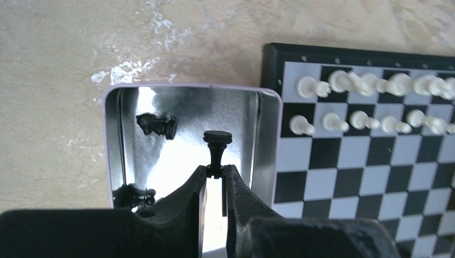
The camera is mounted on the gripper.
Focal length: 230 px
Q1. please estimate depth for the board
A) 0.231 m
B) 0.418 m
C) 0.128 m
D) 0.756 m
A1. A) 0.231 m

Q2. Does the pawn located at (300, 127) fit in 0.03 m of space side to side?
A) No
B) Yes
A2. B) Yes

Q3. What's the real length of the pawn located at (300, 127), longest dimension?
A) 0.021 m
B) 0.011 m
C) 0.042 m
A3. A) 0.021 m

